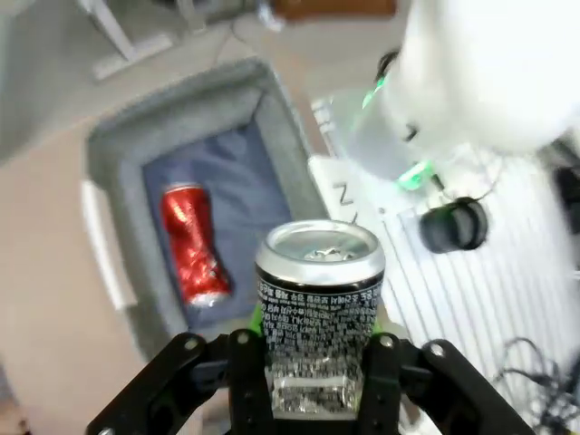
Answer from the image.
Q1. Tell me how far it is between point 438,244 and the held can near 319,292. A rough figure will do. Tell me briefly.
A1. Around 46 centimetres.

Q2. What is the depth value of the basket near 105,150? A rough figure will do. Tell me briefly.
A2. 34 centimetres or so.

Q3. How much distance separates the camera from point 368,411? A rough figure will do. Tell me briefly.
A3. Around 8 centimetres.

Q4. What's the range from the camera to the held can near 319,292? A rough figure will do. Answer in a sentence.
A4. The camera is 10 centimetres from the held can near 319,292.

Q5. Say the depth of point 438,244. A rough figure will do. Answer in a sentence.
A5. The depth is 50 centimetres.

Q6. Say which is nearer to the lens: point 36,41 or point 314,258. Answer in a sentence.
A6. The closer one is point 314,258.

